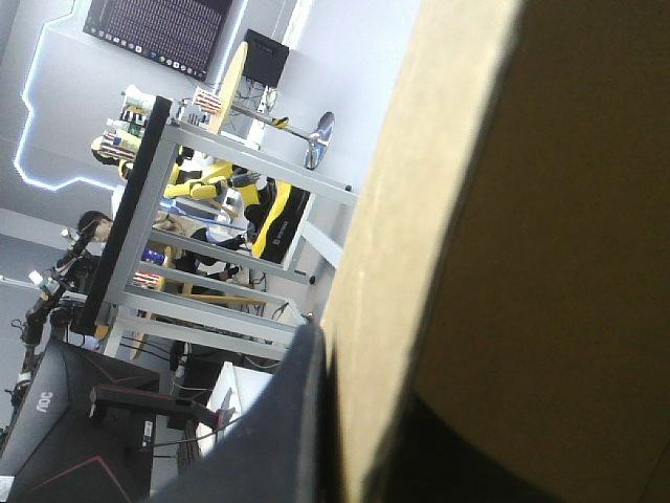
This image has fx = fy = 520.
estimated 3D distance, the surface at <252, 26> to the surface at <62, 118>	2.30 meters
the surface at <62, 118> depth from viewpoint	5.61 meters
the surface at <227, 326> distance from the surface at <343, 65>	2.39 meters
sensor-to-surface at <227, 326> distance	2.00 meters
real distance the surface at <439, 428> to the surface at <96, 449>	1.62 meters
